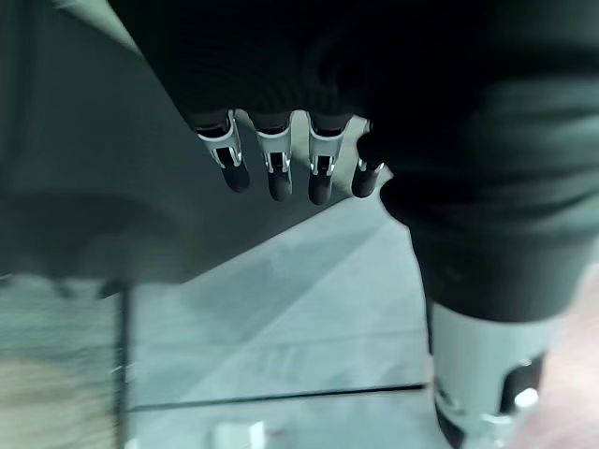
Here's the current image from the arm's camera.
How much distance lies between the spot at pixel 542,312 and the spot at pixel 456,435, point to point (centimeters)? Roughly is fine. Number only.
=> 7
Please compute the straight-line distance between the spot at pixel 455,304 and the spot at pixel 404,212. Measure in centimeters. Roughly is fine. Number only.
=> 3
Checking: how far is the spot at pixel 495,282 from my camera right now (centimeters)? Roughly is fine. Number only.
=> 6
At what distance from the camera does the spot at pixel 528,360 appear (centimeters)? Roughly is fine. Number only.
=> 8
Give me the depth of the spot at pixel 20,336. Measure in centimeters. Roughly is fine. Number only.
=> 52
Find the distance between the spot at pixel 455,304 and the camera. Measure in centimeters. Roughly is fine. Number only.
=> 7
